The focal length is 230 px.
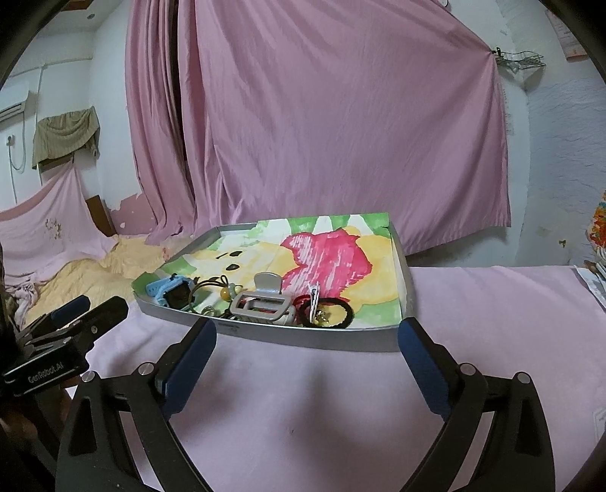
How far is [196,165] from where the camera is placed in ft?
3.318

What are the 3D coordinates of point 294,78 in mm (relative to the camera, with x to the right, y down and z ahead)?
(-47, -770, 801)

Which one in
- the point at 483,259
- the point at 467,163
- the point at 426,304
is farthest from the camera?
the point at 483,259

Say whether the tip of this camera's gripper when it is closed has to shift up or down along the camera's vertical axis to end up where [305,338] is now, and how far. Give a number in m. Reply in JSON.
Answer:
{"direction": "down", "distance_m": 0.035}

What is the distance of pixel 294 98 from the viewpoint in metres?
0.839

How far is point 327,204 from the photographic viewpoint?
0.995 metres

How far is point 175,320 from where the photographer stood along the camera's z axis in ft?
0.804

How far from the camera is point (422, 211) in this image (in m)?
0.891

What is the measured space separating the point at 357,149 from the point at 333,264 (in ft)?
2.409

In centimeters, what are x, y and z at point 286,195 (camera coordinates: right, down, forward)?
(-8.0, -26.1, 99.6)

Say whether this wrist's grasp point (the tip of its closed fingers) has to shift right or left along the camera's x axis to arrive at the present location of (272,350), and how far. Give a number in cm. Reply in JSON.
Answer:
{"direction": "left", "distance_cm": 3.1}

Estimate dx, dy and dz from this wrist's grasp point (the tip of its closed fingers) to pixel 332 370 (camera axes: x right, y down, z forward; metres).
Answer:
(0.023, 0.061, 0.051)

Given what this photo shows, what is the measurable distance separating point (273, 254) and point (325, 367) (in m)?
0.228

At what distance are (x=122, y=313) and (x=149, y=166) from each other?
1.716 metres

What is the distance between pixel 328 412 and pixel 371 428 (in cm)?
3.5

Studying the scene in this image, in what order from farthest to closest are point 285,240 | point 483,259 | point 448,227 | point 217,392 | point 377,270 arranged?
1. point 483,259
2. point 448,227
3. point 285,240
4. point 377,270
5. point 217,392

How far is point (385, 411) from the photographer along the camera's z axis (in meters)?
0.137

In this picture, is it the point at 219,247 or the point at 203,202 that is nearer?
the point at 219,247

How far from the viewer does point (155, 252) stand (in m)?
1.334

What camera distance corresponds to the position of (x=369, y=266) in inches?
12.19

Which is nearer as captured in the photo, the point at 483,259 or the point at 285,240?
the point at 285,240

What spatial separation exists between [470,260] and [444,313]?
1.140 m

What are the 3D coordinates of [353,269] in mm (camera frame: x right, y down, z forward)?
(66, 20, 311)

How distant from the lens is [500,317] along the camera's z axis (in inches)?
7.17

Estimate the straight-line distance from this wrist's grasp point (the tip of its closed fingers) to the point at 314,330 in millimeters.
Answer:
60

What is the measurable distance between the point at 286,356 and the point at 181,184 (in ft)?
4.733

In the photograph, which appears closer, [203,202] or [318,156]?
[318,156]
